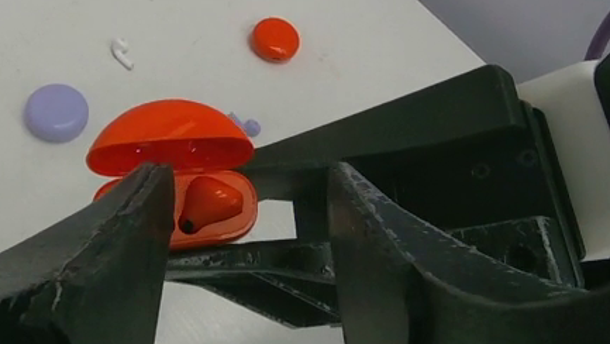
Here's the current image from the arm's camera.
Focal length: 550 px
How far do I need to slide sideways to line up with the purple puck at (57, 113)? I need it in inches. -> left: 6.1
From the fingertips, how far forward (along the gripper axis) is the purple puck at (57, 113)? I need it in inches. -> 7.7
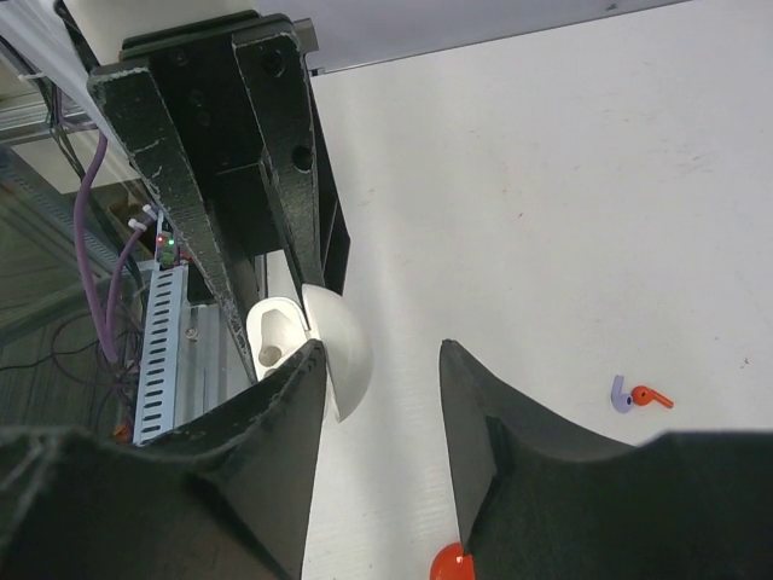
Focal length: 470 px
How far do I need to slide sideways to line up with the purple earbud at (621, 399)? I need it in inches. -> right: 7.6
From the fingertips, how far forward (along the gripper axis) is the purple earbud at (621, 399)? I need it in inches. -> 3.8
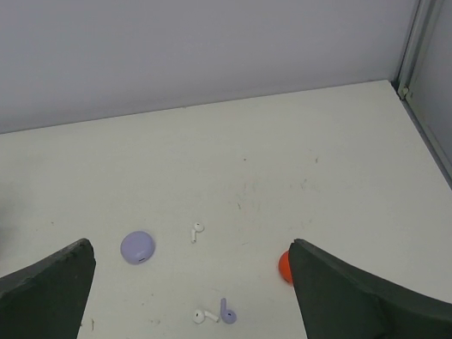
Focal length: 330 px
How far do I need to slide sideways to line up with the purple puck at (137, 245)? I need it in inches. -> left: 3.2
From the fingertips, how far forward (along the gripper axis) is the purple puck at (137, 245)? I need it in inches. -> 7.0
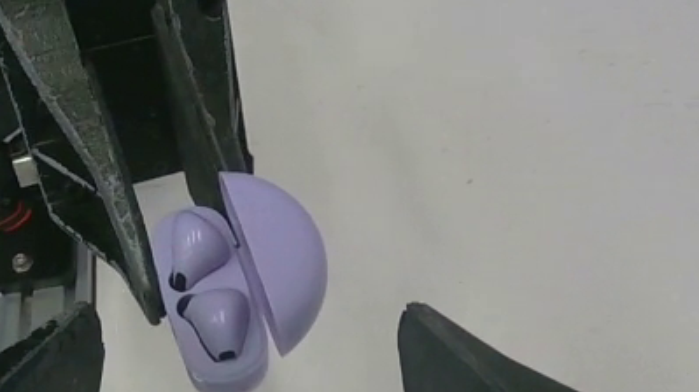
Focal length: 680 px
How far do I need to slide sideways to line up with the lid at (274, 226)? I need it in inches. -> right: 0.2
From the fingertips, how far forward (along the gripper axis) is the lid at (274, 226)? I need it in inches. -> 0.7
